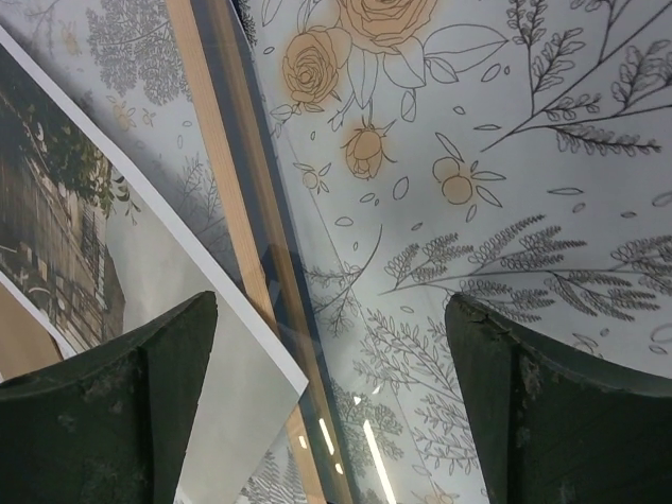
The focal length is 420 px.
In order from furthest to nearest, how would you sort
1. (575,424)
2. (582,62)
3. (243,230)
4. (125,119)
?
(125,119) → (243,230) → (582,62) → (575,424)

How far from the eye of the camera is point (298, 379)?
187 mm

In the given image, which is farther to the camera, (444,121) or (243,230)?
(243,230)

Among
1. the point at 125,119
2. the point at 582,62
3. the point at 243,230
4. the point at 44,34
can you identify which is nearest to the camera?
the point at 582,62

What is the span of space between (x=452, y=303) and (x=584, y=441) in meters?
0.075

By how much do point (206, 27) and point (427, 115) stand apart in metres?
0.104

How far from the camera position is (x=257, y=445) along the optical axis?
0.895 feet

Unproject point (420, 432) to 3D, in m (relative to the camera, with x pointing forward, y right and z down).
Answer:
(0.188, 0.039, 0.082)

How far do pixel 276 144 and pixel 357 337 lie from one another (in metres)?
0.094

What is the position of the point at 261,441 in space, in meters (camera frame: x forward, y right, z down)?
(0.268, -0.048, 0.123)

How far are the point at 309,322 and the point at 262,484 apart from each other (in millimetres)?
157

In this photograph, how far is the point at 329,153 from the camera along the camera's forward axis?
169mm

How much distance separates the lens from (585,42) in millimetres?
111

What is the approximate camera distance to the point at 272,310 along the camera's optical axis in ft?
0.622

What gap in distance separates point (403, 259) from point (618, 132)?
0.081m

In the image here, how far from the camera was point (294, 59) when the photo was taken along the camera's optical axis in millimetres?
164

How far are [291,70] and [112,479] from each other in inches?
5.82

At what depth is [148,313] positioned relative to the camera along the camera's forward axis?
0.298 metres

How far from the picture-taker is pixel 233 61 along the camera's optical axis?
17.9cm

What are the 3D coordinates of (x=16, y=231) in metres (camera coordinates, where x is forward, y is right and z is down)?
(0.405, -0.315, -0.020)

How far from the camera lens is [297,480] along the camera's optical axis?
0.259 m

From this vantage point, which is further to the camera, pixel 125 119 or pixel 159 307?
pixel 159 307

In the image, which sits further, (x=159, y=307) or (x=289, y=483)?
(x=159, y=307)
